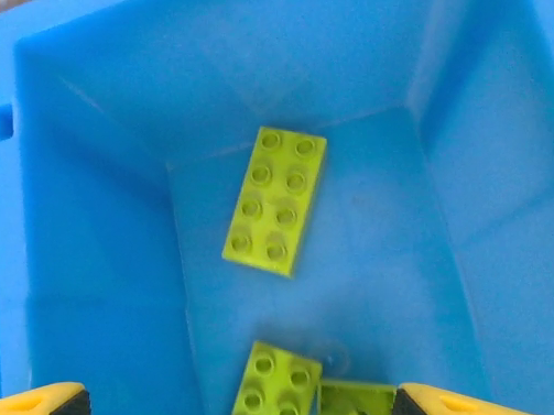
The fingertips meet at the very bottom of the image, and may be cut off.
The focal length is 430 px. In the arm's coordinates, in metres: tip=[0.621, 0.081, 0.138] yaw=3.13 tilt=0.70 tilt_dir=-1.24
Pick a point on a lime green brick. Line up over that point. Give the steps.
Lime green brick: at (270, 217)
Going straight down, the gripper lands at: (302, 365)
Gap right in the picture ≈ -0.011 m
Gap up in the picture ≈ 0.064 m
Picture right, in the arm's axes = (cos(yaw), sin(yaw)) = (cos(3.13), sin(3.13)) = (-1.000, 0.012)
Picture up, in the arm's axes = (-sin(yaw), cos(yaw)) = (-0.012, -1.000)
Move = gap right × picture right + gap up × picture up = -0.011 × (-1.000, 0.012) + 0.064 × (-0.012, -1.000) = (0.010, -0.064) m
Goal = tip + move = (0.621, 0.081) + (0.010, -0.064) = (0.631, 0.017) m
Length of the move = √(0.010² + (-0.064)²) = 0.065 m
Already lined up (within 0.02 m)? 0.065 ≥ 0.02, so no
